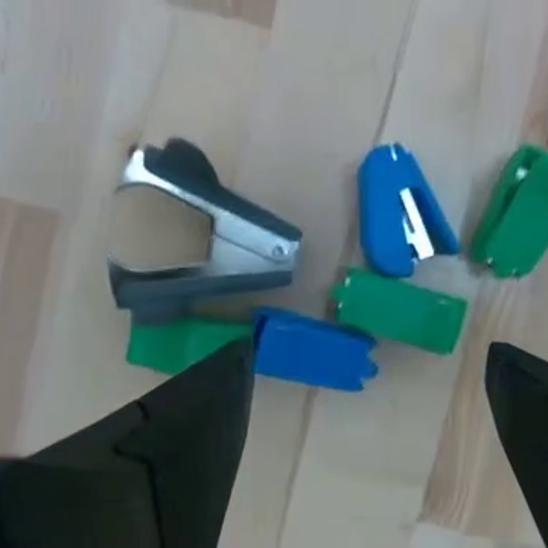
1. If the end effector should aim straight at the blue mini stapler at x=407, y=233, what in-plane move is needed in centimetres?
Right 1.4 centimetres and up 1.5 centimetres
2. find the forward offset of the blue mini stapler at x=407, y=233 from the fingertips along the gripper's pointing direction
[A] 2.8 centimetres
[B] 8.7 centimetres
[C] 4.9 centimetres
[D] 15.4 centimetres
C
